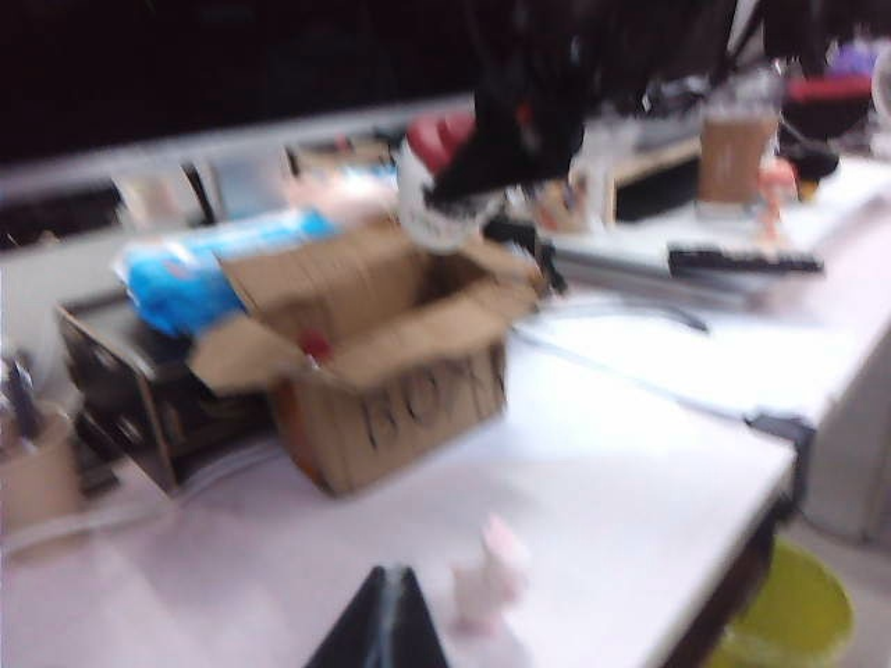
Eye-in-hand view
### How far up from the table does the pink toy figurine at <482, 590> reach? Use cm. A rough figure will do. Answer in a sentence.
Its top is 7cm up.

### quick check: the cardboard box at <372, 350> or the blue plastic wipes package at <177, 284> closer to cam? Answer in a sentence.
The cardboard box is nearer the lens.

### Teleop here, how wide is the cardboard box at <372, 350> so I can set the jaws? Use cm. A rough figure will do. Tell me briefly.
Approximately 24cm.

